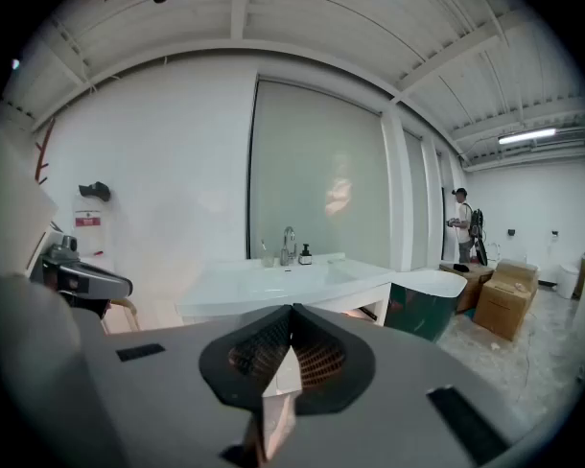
[request] What depth would a depth sensor at the camera report for the point at x=234, y=281? Tell me briefly.
[reply] About 0.71 m.
[request] Give the pixel coordinates of a faucet.
[reply] x=284, y=256
[request] Is the gap between the camera and the point at x=411, y=253 smaller than 3 m? Return a boolean.
[reply] true
